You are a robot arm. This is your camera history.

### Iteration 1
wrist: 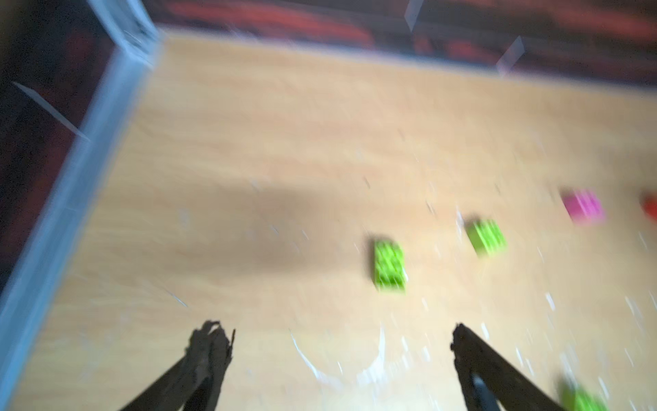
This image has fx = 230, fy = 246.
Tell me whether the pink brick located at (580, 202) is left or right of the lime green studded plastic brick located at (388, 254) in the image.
Right

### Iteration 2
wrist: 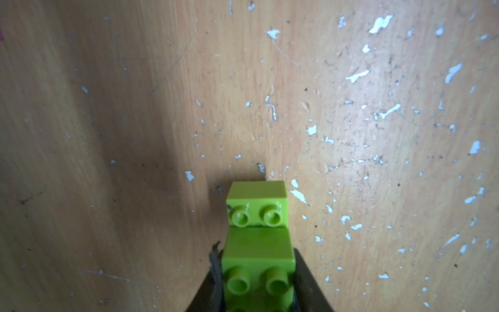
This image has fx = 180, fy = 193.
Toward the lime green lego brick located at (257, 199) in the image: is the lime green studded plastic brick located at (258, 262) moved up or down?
Up
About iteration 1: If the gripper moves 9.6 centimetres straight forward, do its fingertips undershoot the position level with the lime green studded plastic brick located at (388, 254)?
Yes
